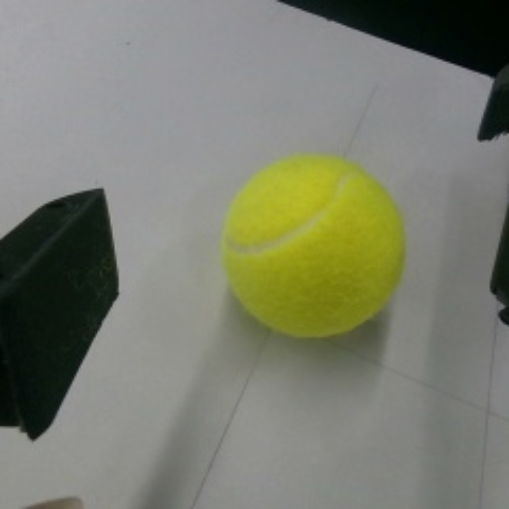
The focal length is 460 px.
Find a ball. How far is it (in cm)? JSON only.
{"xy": [314, 244], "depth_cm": 14.2}
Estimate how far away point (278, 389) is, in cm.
17.3
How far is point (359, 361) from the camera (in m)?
0.186
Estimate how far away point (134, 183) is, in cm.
22.0
